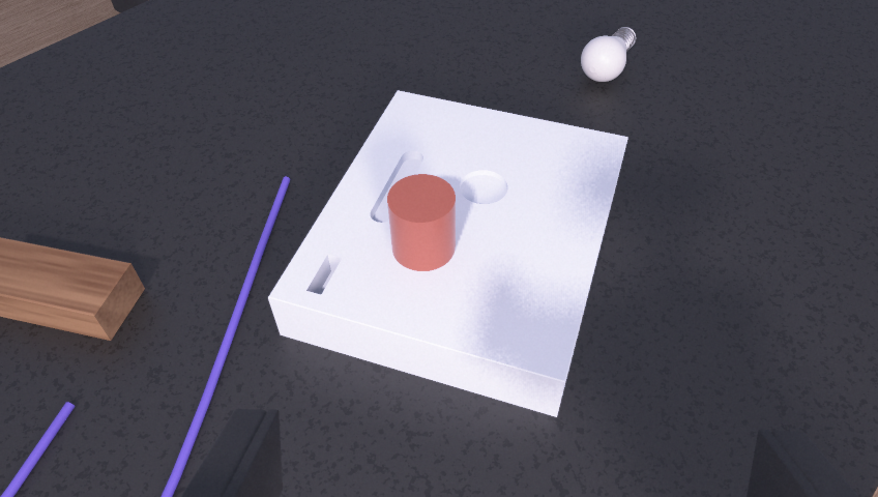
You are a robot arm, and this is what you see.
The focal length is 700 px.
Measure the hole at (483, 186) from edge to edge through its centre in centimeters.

about 3 cm

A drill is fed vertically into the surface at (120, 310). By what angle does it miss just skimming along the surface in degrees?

about 0°

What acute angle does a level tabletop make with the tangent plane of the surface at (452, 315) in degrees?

about 0°

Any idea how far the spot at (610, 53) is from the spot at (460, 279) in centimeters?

about 24 cm

